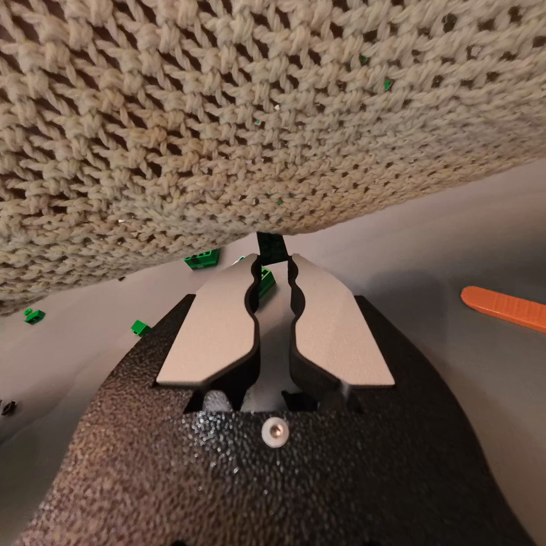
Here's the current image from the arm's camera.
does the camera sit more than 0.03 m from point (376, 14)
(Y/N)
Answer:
Y.
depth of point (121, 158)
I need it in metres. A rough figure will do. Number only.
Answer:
0.07
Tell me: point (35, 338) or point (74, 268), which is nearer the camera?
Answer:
point (74, 268)
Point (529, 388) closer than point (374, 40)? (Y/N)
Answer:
N.
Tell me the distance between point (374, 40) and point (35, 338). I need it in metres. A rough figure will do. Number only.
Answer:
0.39
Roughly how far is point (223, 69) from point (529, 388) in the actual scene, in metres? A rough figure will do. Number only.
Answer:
0.19
